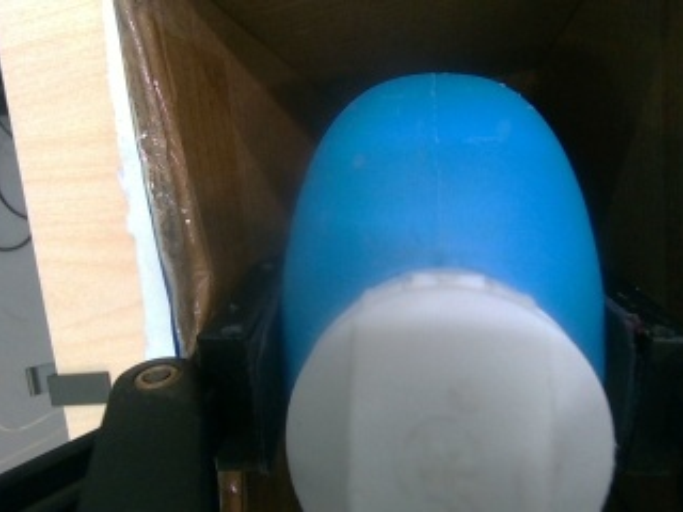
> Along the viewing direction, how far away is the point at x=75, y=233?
About 30.1 centimeters
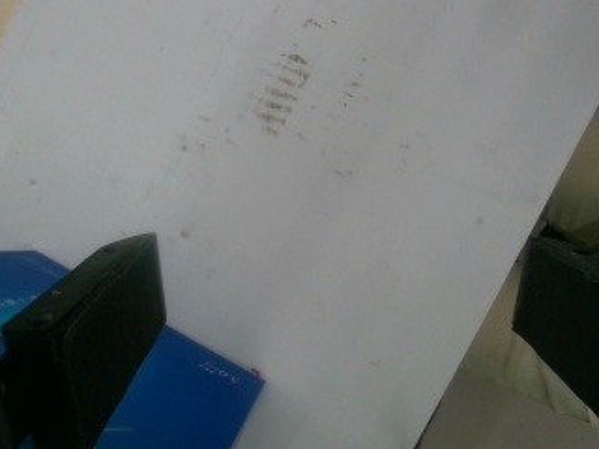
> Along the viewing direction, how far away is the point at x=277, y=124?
About 34.7 centimeters
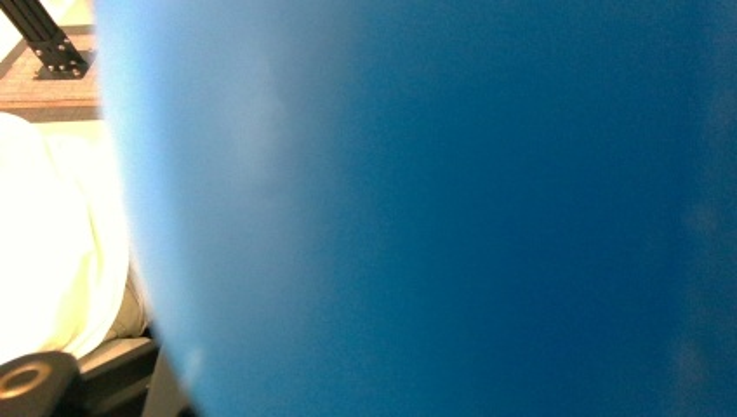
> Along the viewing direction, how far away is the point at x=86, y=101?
About 118.9 centimeters
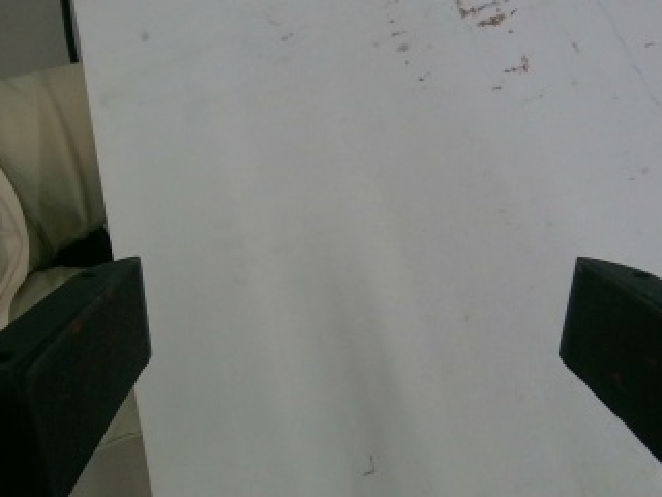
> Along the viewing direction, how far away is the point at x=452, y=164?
About 23.6 centimeters
